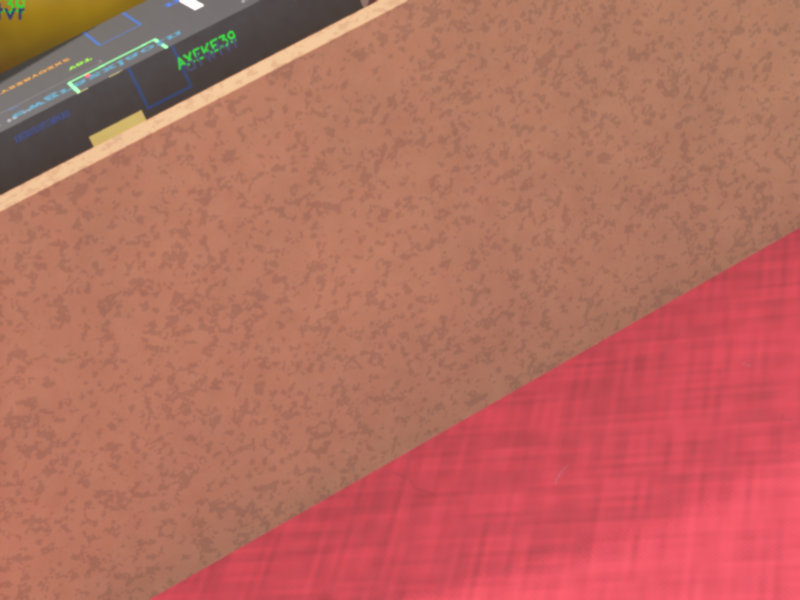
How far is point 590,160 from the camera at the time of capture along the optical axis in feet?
1.463

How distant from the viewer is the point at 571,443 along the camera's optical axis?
1.473 ft

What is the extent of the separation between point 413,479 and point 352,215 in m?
0.077

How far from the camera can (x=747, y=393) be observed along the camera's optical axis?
0.444 metres

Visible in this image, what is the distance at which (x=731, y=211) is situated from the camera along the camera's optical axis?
18.69 inches

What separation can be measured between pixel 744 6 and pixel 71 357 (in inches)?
7.49

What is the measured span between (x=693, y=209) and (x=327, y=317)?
10.7 centimetres

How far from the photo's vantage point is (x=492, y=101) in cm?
42.5

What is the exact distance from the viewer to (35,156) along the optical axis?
434 mm

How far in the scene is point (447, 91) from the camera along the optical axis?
41.8cm

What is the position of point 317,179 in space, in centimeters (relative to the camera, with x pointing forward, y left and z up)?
(41.4, 2.0, 2.9)

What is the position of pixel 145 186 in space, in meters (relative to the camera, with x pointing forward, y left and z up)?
(0.395, 0.058, 0.026)

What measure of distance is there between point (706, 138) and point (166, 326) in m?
0.151

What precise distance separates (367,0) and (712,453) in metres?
0.200

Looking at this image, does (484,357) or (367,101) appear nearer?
(367,101)

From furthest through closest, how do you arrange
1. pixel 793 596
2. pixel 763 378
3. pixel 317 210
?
pixel 763 378
pixel 317 210
pixel 793 596

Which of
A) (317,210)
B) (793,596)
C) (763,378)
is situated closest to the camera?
(793,596)

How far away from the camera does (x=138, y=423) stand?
1.391ft

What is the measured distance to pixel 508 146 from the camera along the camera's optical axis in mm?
433

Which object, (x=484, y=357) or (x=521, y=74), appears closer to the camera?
(x=521, y=74)

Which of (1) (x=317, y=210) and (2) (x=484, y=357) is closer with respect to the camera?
(1) (x=317, y=210)

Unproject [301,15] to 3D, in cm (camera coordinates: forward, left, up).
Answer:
(44.8, 2.5, 7.3)

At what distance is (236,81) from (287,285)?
55 millimetres
